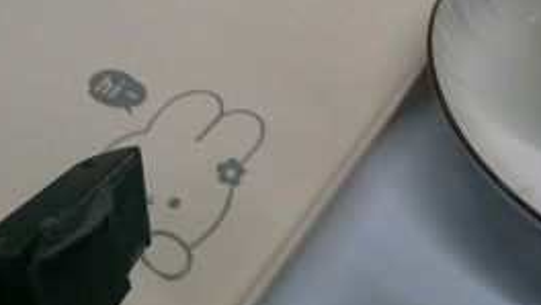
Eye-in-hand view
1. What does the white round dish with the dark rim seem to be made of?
Glazed ceramic or porcelain, by the look of it.
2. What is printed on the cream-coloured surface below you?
It has a grey line drawing of a bunny with a flower by its ear and a speech bubble.
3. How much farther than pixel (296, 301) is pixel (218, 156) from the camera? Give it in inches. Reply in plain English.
From the camera, pixel (218, 156) is more distant than pixel (296, 301) by 1.3 inches.
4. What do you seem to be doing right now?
I seem to be moving my gripper over a light-coloured flat surface, but the exact task isn't clear.
